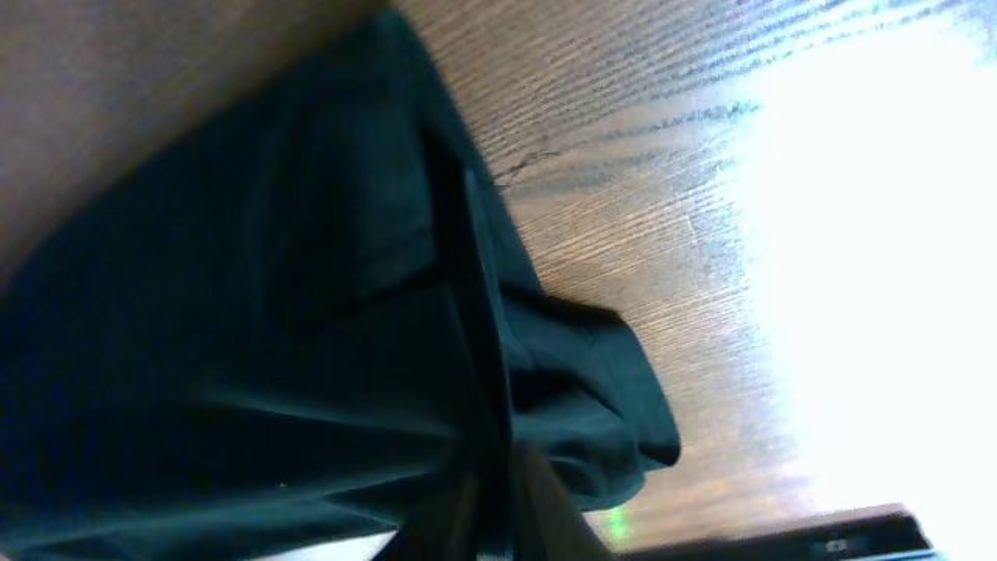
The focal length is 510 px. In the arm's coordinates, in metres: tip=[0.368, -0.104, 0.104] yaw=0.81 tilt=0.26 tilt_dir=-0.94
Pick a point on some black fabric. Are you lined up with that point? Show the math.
Black fabric: at (288, 342)
Where the gripper would land: (510, 178)
Offset right in the image: about -0.094 m
Offset up in the image: about -0.073 m
Image right, in the arm's axes = (cos(yaw), sin(yaw)) = (cos(0.81), sin(0.81)) = (0.689, 0.724)
Image up, in the arm's axes = (-sin(yaw), cos(yaw)) = (-0.724, 0.689)
Move = offset right * image right + offset up * image up = -0.094 * (0.689, 0.724) + (-0.073) * (-0.724, 0.689) = (-0.012, -0.118) m
Target = tip + move = (0.368, -0.104) + (-0.012, -0.118) = (0.356, -0.222) m
Distance to move = sqrt((-0.012)^2 + (-0.118)^2) = 0.119 m
Lined up (within 0.02 m)? 0.119 >= 0.02, so no
